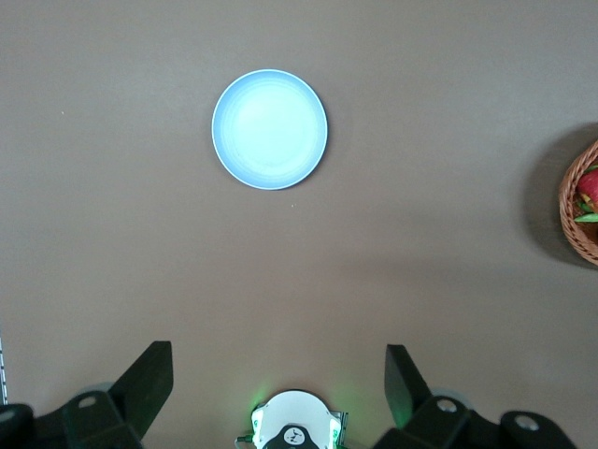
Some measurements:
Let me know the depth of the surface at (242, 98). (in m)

0.628 m.

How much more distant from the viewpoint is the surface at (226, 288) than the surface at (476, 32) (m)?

0.130 m.

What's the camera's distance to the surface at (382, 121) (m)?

0.627 m.

